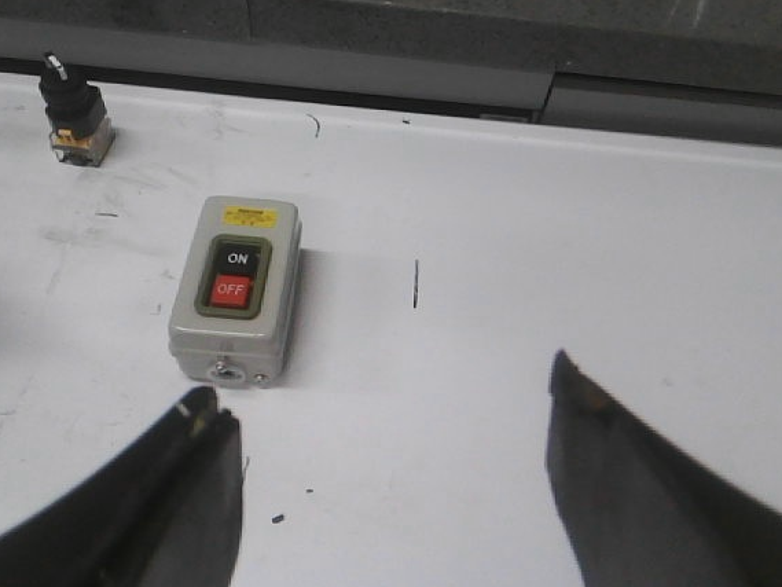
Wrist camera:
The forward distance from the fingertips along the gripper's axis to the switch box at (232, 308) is 21.3 cm.
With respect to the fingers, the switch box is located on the left.
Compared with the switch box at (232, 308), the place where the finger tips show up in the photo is lower.
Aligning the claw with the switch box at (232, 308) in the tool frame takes 7.8 cm left and 8.0 cm down.
